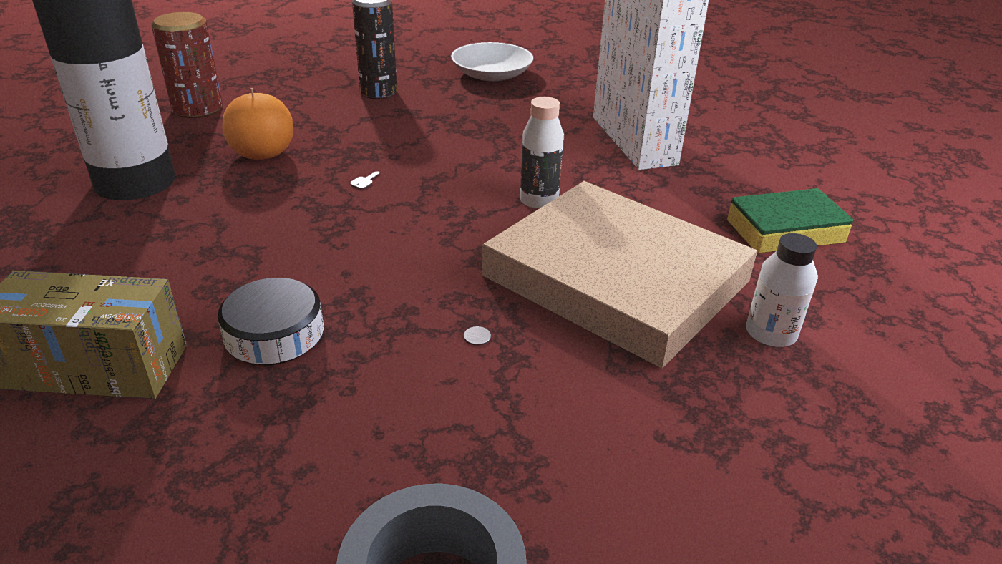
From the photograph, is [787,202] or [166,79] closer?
[787,202]

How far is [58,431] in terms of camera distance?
58.8cm

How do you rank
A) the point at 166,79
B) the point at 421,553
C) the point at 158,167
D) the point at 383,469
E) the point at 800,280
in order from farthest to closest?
1. the point at 166,79
2. the point at 158,167
3. the point at 800,280
4. the point at 383,469
5. the point at 421,553

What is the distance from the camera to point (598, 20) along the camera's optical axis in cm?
140.9

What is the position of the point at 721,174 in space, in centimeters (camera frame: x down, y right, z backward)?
(-13.1, 26.8, -94.6)

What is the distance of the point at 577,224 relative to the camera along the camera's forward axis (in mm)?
773

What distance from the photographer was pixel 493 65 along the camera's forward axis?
1206 mm

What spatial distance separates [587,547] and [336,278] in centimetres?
36.8

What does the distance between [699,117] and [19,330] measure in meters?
0.849

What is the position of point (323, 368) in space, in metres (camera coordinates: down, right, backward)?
(0.072, -0.148, -0.651)

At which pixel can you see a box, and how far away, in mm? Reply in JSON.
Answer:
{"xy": [620, 269], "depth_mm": 712}

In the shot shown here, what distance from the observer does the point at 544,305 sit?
72.3 cm

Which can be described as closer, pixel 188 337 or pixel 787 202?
pixel 188 337

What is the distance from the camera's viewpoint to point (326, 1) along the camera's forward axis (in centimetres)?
145.7

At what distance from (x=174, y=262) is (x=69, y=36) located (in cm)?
23.8

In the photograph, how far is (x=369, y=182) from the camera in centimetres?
90.2

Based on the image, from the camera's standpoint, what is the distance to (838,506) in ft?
1.804

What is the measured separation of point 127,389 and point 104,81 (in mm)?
351
